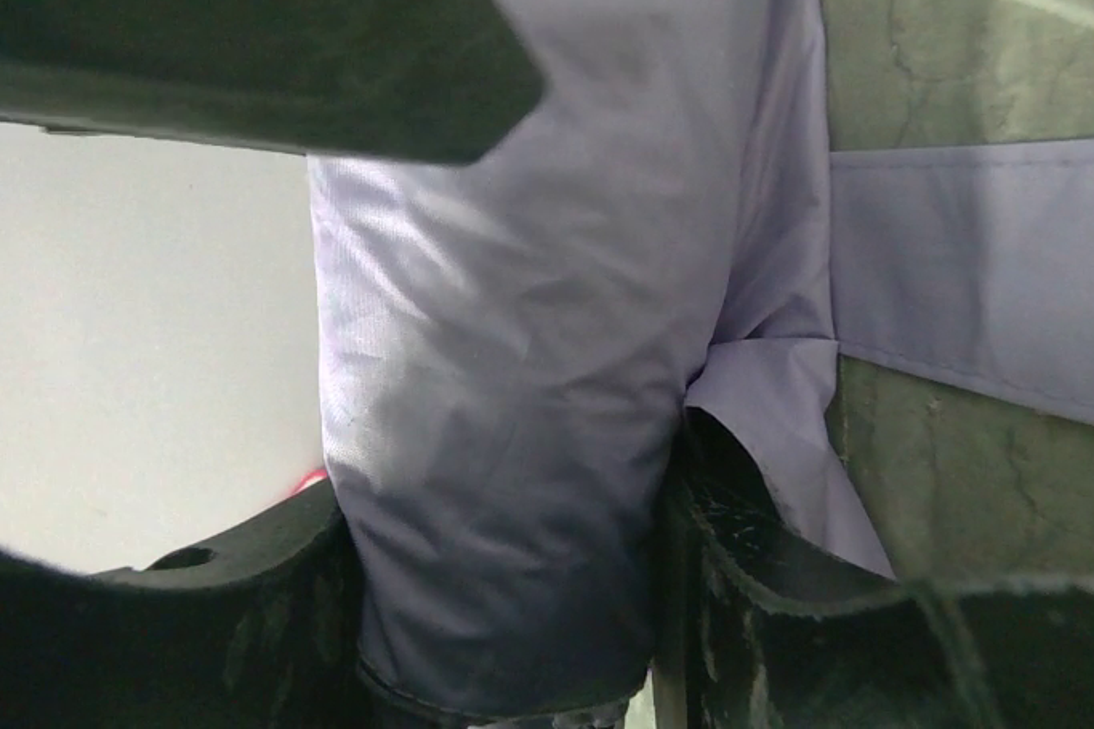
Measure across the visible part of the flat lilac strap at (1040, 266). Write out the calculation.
Physical size: about 3.1 cm
Endpoints: (1040, 143), (1040, 409)
Size in pixels = 409 - 143 = 266 px
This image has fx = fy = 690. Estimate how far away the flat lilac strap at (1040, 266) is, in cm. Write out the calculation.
Distance = focal length * physical size / size in pixels = 690 * 3.1 / 266 = 8.0 cm
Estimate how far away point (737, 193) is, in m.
0.096
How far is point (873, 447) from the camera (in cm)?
10.5
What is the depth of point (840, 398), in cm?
10.9
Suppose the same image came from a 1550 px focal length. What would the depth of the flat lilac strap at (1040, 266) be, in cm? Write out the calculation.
Distance = focal length * physical size / size in pixels = 1550 * 3.1 / 266 = 18.1 cm
